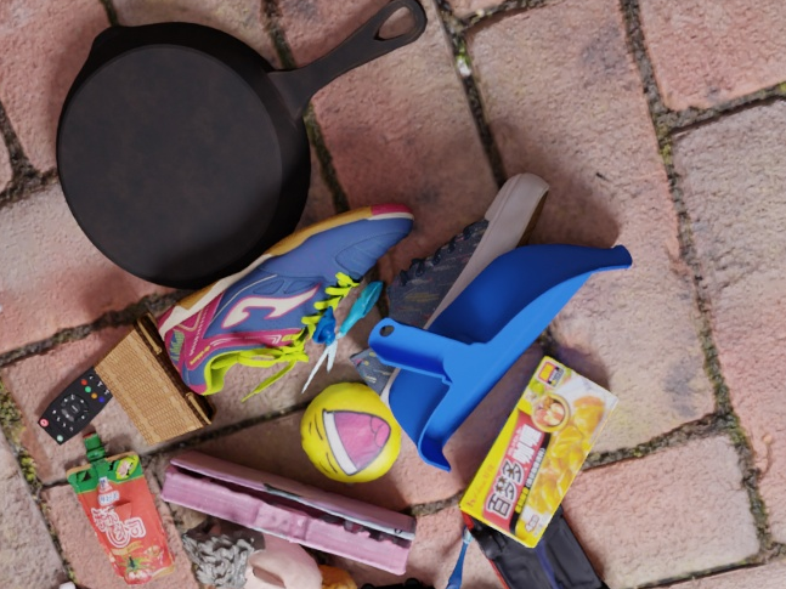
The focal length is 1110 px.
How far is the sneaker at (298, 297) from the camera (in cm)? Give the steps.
Edge pixels: (172, 365), (412, 220)
Actual size across the line of sight: about 24.0 cm
Size in pixels = sqrt((412 - 172)^2 + (365 - 220)^2) = 280 px
Distance from the camera = focal length * actual size / size in pixels = 1110 * 24.0 / 280 = 95.1 cm
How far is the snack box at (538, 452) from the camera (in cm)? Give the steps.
Edge pixels: (583, 375), (496, 530)
Actual size across the line of sight: about 15.4 cm
Size in pixels = sqrt((583 - 496)^2 + (530 - 375)^2) = 178 px
Distance from the camera = focal length * actual size / size in pixels = 1110 * 15.4 / 178 = 96.0 cm
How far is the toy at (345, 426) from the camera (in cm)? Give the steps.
Edge pixels: (299, 432), (401, 432)
Actual size across the line of sight: about 9.3 cm
Size in pixels = 401 - 299 = 102 px
Distance from the camera = focal length * actual size / size in pixels = 1110 * 9.3 / 102 = 101.2 cm
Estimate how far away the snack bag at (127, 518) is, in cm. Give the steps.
Edge pixels: (86, 435), (159, 576)
Actual size across the line of sight: about 15.4 cm
Size in pixels = sqrt((159 - 86)^2 + (576 - 435)^2) = 159 px
Distance from the camera = focal length * actual size / size in pixels = 1110 * 15.4 / 159 = 107.5 cm
